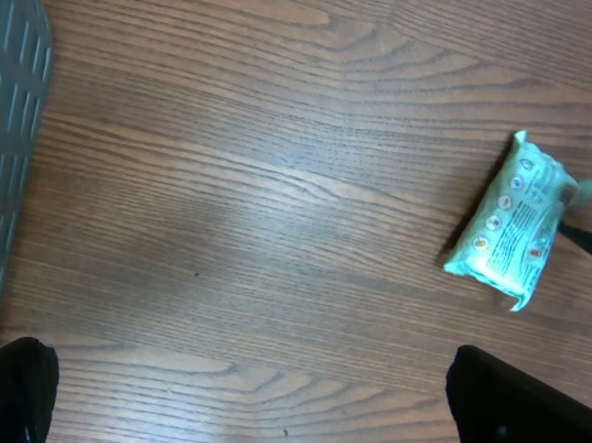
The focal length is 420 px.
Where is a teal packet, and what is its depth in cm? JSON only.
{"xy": [500, 252], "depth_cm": 32.1}
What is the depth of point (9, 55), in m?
0.20
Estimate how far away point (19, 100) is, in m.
0.24
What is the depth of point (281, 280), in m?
0.33
